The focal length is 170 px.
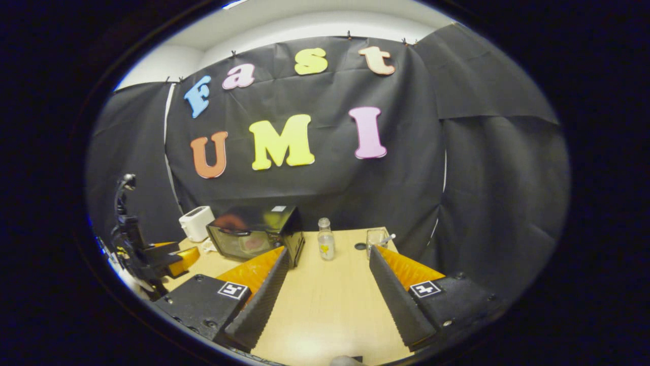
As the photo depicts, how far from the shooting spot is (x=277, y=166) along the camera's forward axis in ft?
2.795

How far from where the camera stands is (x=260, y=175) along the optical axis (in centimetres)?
86.2

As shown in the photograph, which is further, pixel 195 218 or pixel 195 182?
pixel 195 182

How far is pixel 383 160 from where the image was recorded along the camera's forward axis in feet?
2.689

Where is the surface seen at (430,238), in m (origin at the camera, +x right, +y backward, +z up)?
(0.733, -0.912, -0.407)

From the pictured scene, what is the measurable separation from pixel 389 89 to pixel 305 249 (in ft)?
3.428

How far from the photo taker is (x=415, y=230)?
0.899 metres

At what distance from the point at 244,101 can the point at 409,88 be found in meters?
0.998

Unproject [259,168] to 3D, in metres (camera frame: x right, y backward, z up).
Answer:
(-0.369, -0.853, 0.122)

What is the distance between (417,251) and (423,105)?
3.587 feet

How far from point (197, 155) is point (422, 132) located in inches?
56.66

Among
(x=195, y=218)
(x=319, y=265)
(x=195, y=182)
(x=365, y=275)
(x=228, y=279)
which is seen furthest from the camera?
(x=195, y=182)

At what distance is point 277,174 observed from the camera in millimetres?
860

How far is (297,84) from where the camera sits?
75.6cm

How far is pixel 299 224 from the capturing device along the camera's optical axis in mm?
684

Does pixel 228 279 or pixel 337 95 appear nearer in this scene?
pixel 228 279

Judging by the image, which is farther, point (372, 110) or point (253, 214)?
point (372, 110)

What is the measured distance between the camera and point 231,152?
0.833m

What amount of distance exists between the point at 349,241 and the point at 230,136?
3.015 ft

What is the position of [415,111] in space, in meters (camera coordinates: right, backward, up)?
(0.518, -0.744, 0.501)

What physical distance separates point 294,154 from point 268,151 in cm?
14.6

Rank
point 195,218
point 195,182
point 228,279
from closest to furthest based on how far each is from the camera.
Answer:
1. point 228,279
2. point 195,218
3. point 195,182

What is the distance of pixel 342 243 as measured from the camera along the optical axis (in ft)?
2.195
